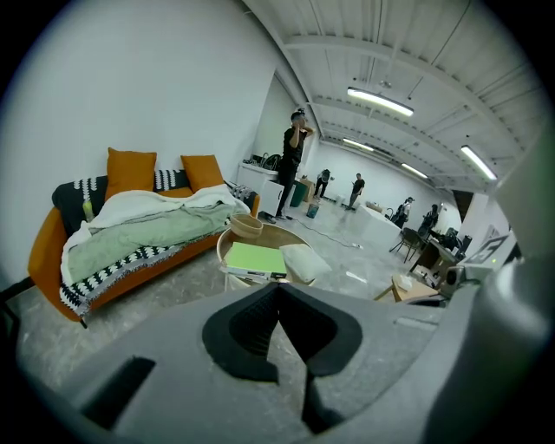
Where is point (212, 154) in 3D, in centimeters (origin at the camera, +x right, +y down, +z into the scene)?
(-73.8, -72.4, 129.9)

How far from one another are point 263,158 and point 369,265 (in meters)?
2.478

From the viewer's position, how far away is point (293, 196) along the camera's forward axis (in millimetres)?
3069

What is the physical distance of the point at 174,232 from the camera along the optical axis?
26.44 inches

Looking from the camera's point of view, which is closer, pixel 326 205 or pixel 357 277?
pixel 357 277

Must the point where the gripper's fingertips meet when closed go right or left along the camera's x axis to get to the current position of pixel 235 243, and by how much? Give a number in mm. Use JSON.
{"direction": "left", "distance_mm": 213}

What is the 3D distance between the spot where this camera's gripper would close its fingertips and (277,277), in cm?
44.9

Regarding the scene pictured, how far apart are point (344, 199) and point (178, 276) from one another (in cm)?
597.1

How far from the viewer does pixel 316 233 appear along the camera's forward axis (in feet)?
7.352

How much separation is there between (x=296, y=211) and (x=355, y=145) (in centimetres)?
415.3

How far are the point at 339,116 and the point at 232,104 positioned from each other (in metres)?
3.607

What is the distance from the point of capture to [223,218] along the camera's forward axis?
3.325ft

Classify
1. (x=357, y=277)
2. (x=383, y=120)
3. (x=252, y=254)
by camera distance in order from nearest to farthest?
1. (x=252, y=254)
2. (x=357, y=277)
3. (x=383, y=120)

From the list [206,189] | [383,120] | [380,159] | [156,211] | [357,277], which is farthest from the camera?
[380,159]

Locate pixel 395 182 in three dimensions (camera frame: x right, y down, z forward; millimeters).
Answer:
(4920, -1540, 4351)

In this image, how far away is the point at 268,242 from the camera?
88.3 centimetres

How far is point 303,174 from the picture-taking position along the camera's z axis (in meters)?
5.028

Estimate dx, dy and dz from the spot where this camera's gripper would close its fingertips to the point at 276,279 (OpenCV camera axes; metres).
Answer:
(-0.018, 0.203, 0.411)

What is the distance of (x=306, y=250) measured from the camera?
707 millimetres

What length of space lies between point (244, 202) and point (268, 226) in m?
0.505

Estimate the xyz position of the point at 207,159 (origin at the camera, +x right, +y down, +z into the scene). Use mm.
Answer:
(-755, -639, 1227)

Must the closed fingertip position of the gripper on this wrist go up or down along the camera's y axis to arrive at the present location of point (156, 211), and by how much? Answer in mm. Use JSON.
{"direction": "up", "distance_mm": 108}

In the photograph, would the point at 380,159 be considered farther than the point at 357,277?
Yes

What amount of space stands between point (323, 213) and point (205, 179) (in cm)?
311.7

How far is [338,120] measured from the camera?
136.92 inches

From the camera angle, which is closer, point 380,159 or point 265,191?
point 265,191

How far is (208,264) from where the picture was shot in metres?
1.025
